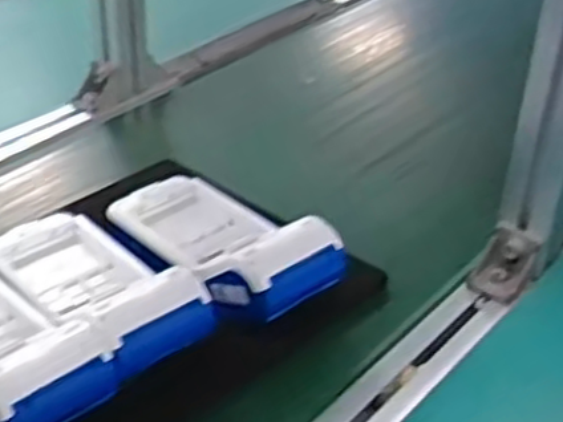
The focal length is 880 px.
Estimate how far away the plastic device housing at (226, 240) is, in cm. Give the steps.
Edge pixels: (107, 207), (338, 282)
Real size ≈ 18.1 cm
Size in the image = √((338 - 107)² + (282 - 207)²) = 243 px
Distance = focal length · real size / size in the image = 880 · 18.1 / 243 = 65.5 cm
